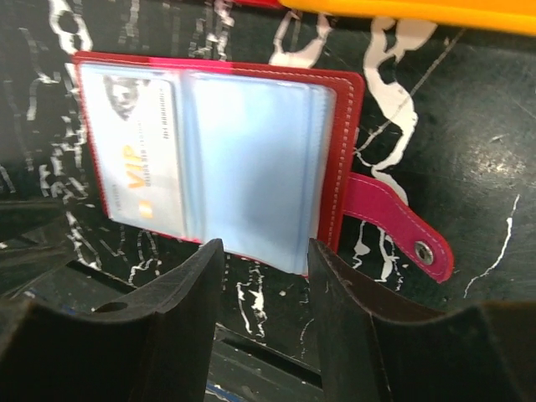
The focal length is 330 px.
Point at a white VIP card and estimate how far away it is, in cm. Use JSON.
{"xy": [129, 100], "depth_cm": 16.6}
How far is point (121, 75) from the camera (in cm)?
16.2
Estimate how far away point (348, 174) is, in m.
0.145
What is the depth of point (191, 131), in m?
0.160
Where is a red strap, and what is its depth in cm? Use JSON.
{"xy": [371, 201], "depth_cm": 14.5}
